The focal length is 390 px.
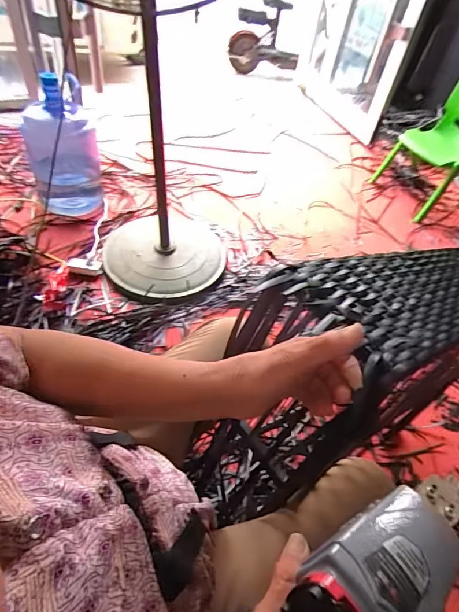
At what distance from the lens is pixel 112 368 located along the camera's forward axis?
0.358 m

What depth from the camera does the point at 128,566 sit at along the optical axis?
277 mm

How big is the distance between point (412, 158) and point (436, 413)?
4.800ft

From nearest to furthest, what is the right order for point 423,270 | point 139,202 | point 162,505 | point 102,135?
1. point 162,505
2. point 423,270
3. point 139,202
4. point 102,135

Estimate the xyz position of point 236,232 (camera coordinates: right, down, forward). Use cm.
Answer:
(3.0, -30.0, 161.6)

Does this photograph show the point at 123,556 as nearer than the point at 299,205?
Yes

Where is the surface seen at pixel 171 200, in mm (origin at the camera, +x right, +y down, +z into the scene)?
(-264, -484, 1803)

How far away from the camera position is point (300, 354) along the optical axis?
0.317 m

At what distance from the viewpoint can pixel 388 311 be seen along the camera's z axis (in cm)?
47.8

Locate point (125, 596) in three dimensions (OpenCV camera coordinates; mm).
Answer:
(-70, 196, 265)

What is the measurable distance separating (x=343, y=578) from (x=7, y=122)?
103.57 inches

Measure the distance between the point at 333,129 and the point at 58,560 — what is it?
2.690m

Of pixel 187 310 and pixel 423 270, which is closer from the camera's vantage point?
pixel 423 270

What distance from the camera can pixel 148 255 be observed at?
1435 mm

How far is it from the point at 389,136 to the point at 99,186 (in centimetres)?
171.7

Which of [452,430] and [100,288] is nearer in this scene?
[452,430]

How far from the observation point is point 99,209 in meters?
1.668

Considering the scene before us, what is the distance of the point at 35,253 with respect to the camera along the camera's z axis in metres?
1.417

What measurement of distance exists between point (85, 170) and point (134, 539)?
164.2cm

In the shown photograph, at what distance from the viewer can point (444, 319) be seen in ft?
1.727

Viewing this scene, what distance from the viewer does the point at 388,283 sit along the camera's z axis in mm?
546

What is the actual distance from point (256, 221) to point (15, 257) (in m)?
0.965

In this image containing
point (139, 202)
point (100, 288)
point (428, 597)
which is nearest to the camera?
point (428, 597)
